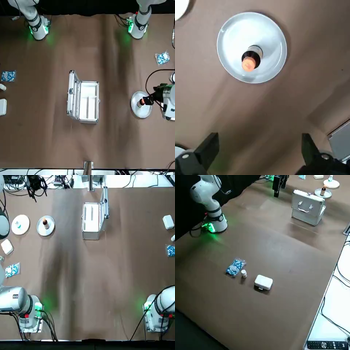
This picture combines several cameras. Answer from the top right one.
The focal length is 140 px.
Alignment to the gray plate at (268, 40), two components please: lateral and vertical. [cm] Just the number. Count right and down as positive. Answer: (0.3, -15.1)
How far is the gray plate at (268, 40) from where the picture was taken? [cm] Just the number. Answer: 36.7
